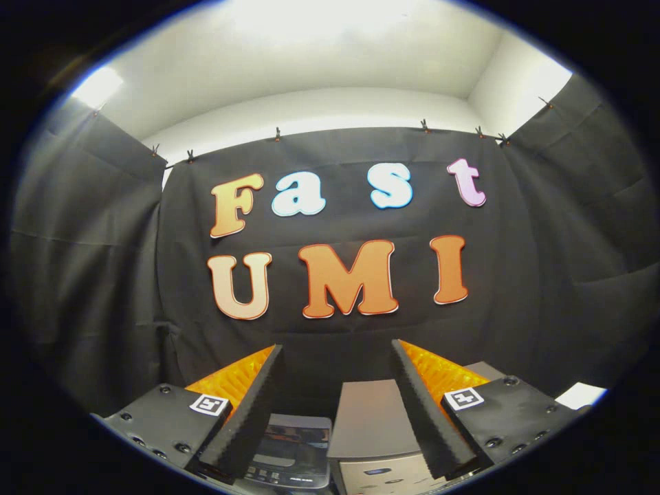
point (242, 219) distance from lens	38 inches
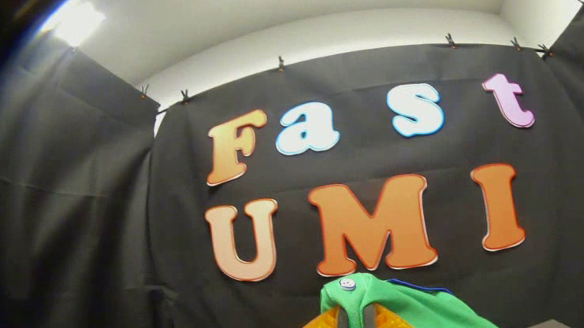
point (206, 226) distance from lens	37 inches
